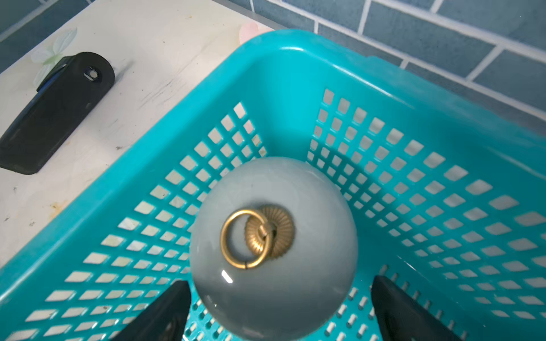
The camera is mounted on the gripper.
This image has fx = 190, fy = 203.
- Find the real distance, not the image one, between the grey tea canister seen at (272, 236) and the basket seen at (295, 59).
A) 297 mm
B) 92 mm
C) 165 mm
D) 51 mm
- B) 92 mm
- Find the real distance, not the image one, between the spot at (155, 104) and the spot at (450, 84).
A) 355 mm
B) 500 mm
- A) 355 mm
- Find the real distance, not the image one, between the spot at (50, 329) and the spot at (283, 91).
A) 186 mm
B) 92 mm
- A) 186 mm
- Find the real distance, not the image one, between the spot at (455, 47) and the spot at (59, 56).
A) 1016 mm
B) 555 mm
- B) 555 mm
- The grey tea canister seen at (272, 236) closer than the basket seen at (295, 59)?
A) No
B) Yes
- B) Yes
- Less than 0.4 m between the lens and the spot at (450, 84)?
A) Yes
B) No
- A) Yes
